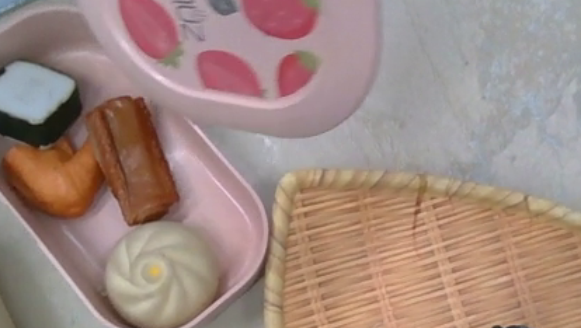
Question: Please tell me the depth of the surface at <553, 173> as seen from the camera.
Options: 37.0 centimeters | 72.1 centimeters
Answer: 37.0 centimeters

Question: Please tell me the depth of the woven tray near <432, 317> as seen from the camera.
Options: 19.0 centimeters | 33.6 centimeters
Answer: 33.6 centimeters

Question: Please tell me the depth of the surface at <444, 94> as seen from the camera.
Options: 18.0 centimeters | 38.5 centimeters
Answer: 38.5 centimeters

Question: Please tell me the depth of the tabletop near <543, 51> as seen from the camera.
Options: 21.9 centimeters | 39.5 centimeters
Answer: 39.5 centimeters

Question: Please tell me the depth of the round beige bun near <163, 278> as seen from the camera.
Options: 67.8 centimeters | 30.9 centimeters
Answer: 30.9 centimeters

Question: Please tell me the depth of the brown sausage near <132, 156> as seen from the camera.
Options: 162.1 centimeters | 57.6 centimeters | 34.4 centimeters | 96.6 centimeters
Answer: 34.4 centimeters

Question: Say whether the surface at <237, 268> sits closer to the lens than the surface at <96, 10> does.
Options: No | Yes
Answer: No

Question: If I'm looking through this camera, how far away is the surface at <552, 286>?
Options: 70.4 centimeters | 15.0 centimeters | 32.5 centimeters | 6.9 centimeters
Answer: 32.5 centimeters

